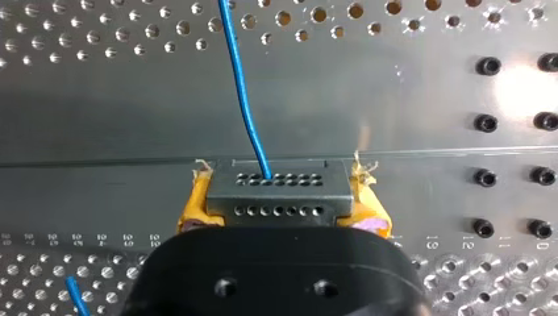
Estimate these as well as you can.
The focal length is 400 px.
(1) Say the depth of the grey connector at [277, 194]. [centimeters] Leave out the unit.
Solution: 11.9
(2) Tell which is farther away: the surface at [417, 237] or the surface at [359, 237].
Solution: surface at [417, 237]
(3) Please give distance of the grey connector at [277, 194] from the surface at [123, 102]. [centimeters] Leave out the unit.
Solution: 18.7
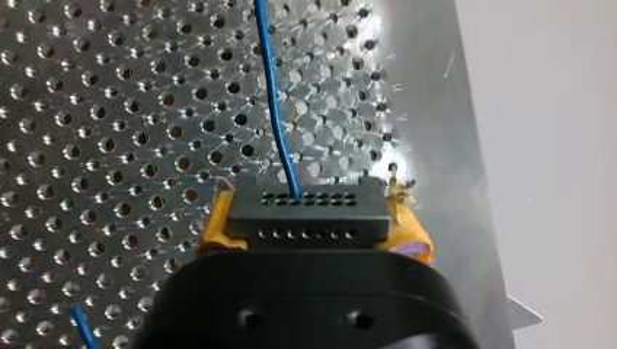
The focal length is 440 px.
(4) Say the depth of the surface at [285, 85]. [centimeters] Leave out the unit.
Solution: 27.6
(5) Tell which is farther away: the surface at [537, 210] or the surface at [38, 186].
Solution: surface at [537, 210]
(6) Please give distance of the surface at [341, 92] from the surface at [115, 133]. [centimeters] Leave out the unit.
Solution: 14.1
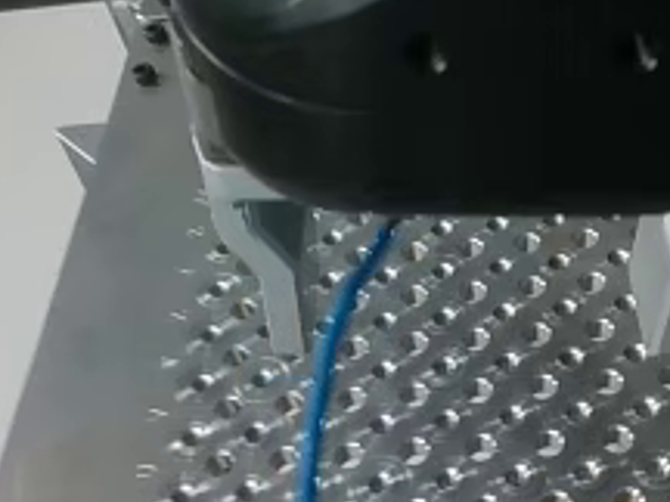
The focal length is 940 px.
(7) Say the depth of the surface at [75, 382]. [centimeters] Leave out the unit.
Solution: 32.1
(8) Tell which is farther away: the surface at [141, 168] or the surface at [469, 404].
Solution: surface at [141, 168]
(9) Please give distance of the surface at [193, 252] from the surface at [75, 382]. [centimeters] Leave out the unit.
Solution: 6.3
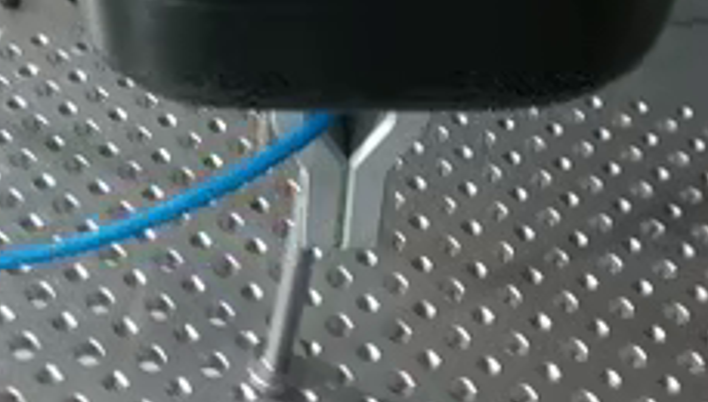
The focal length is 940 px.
(10) Say the depth of the post at [285, 307]. [centimeters] Leave out the unit.
Solution: 27.1
(11) Please give distance of the surface at [57, 193] from the post at [285, 307]. [centimeters] Leave out the unit.
Solution: 11.4
